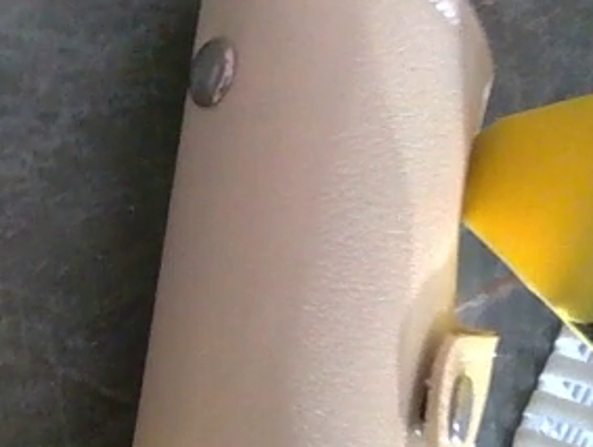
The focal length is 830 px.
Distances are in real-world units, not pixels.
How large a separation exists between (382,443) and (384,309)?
1.5 centimetres

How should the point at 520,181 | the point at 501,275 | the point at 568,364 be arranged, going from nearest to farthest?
1. the point at 520,181
2. the point at 501,275
3. the point at 568,364

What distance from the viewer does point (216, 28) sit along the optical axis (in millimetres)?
88

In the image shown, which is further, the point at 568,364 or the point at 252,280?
the point at 568,364

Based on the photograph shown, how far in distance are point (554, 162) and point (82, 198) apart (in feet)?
0.216

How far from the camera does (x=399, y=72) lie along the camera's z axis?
9.0 centimetres

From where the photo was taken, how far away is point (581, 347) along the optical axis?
20.0cm

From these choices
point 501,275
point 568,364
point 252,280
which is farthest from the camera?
point 568,364

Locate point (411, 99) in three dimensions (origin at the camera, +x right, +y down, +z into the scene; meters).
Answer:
(0.012, -0.013, 0.091)

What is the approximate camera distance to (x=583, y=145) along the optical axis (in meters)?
0.117

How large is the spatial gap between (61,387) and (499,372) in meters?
0.120

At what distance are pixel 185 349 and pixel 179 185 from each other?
1.8cm

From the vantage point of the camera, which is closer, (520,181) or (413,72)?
(413,72)

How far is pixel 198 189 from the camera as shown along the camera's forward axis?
88 millimetres

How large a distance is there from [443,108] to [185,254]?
3.3cm

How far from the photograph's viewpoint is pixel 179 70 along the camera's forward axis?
10.0 cm

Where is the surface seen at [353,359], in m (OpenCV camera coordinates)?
(0.006, 0.015, 0.088)

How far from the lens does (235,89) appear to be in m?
0.086

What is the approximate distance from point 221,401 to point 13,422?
24 millimetres

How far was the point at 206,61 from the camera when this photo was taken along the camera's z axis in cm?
8.7

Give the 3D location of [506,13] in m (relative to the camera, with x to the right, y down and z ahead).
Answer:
(0.037, -0.037, 0.159)

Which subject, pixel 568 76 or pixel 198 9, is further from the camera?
pixel 568 76

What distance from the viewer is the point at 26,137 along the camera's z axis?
0.084 metres
